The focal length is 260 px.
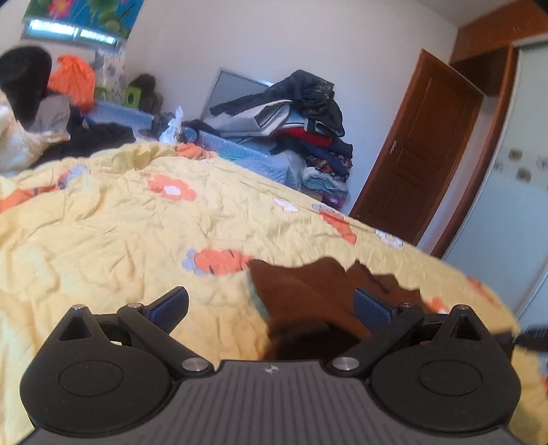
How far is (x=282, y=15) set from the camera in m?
1.841

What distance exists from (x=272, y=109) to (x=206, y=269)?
1664 mm

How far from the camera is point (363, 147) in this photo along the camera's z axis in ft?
7.459

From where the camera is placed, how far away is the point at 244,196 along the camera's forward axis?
1.674 ft

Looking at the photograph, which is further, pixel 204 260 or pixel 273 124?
pixel 273 124

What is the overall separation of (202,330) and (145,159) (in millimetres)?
391

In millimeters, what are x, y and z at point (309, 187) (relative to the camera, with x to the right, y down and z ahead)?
(294, -327, 2019)

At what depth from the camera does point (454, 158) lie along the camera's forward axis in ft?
7.129

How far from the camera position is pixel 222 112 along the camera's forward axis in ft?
6.610

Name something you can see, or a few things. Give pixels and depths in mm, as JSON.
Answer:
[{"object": "yellow bedspread", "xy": [120, 223], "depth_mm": 280}, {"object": "wooden door", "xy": [411, 154], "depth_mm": 2232}]

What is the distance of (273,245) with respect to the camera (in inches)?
15.08

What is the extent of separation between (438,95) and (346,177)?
140.2 cm

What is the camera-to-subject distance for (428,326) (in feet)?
0.261

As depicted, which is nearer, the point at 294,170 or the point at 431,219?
the point at 294,170

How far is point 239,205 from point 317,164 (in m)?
1.620

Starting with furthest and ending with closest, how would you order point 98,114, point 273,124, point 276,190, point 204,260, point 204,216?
1. point 273,124
2. point 98,114
3. point 276,190
4. point 204,216
5. point 204,260

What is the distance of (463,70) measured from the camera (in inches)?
65.43

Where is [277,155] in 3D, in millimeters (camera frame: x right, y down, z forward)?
(37, -537, 1851)
